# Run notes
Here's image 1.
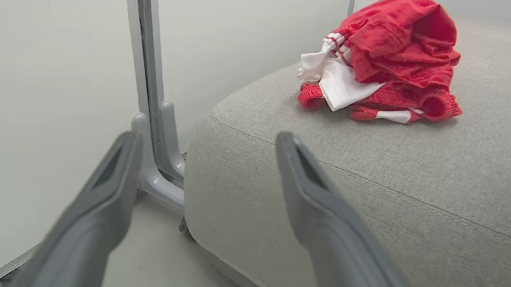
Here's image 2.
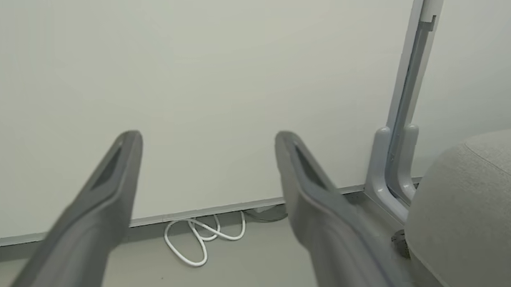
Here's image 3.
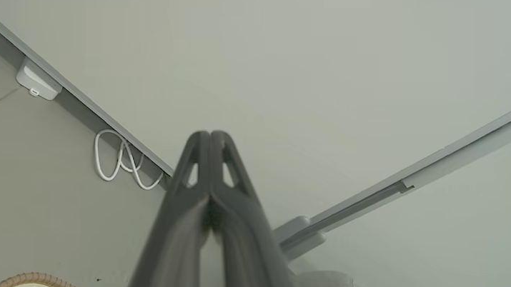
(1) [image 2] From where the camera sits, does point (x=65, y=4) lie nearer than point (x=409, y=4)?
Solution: Yes.
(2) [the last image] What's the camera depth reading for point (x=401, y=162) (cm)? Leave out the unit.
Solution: 88.2
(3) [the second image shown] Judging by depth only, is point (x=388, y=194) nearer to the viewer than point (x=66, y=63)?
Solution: No.
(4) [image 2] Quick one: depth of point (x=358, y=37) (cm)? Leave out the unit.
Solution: 74.8
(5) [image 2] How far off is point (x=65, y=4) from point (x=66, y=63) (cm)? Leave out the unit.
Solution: 10.1
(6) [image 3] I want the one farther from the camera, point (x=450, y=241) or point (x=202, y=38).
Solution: point (x=450, y=241)
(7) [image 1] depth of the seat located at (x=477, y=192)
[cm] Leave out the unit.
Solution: 36.1
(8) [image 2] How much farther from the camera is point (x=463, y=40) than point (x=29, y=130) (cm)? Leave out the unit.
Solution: 22.9
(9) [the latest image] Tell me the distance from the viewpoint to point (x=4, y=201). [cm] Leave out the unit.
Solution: 56.1
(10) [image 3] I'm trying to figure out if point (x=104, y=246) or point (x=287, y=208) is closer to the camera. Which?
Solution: point (x=104, y=246)
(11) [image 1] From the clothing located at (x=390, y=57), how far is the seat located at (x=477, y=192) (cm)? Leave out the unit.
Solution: 17.0
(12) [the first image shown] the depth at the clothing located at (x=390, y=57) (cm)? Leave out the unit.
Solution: 42.2
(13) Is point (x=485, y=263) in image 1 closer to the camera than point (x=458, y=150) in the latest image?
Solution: Yes.
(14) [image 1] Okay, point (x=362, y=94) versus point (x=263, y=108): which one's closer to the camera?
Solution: point (x=362, y=94)
